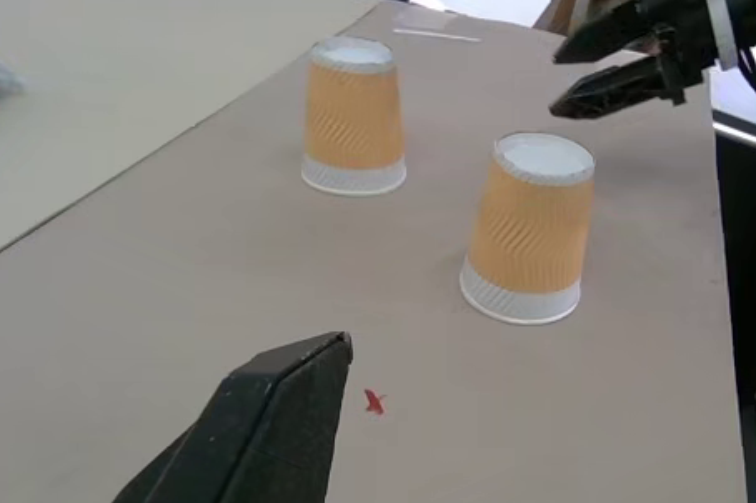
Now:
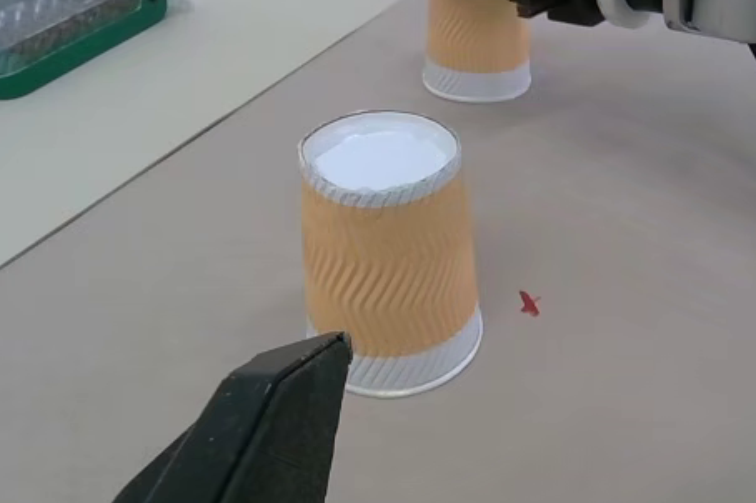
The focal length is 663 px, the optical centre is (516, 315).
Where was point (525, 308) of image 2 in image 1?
[370, 407]
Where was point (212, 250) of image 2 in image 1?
[45, 362]
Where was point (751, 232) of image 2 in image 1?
[590, 316]
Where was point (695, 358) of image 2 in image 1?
[536, 446]
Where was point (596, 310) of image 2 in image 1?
[444, 404]
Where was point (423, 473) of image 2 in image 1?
out of view
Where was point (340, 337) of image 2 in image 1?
on the gripper
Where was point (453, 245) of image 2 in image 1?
hidden
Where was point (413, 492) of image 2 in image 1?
out of view
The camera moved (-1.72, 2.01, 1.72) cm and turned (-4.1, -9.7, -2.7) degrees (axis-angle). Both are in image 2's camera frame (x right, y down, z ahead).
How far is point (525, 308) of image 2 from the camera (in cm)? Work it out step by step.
Same point in image 1: (370, 407)
Lens distortion: small
Without the rotation = (370, 407) rotated by (4.1, 9.7, 2.7) degrees = (482, 353)
Shift in y = 353 − 308 = 45 px
Pixels from centre = 353 − 315 = 38 px
Depth = (focal length × move down − pixels from centre × move ahead) ÷ shift = (663 × 2.01 − 38 × 1.72) ÷ 45 = (1332.63 − 65.36) ÷ 45 = 1267.27 ÷ 45 = 28.2 cm
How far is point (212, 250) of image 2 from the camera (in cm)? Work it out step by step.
Same point in image 1: (45, 362)
Lens distortion: too large to triangulate
Estimated depth ≈ 30.1 cm
